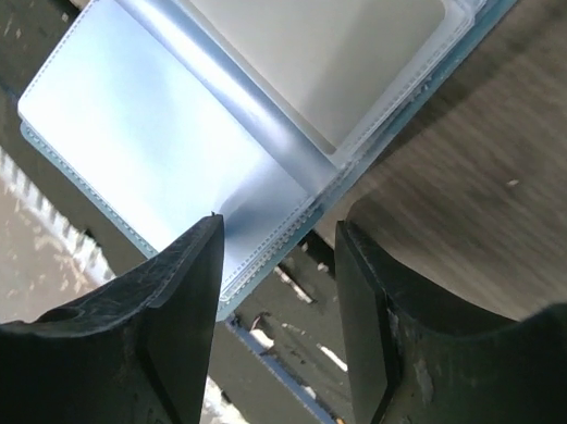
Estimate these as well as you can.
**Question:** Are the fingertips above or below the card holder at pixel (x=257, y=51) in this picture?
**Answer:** below

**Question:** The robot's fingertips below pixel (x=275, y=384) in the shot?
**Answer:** no

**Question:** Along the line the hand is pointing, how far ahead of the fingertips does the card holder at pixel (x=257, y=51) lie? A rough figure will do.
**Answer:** about 27 mm

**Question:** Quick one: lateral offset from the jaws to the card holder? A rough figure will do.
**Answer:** 5 mm to the left

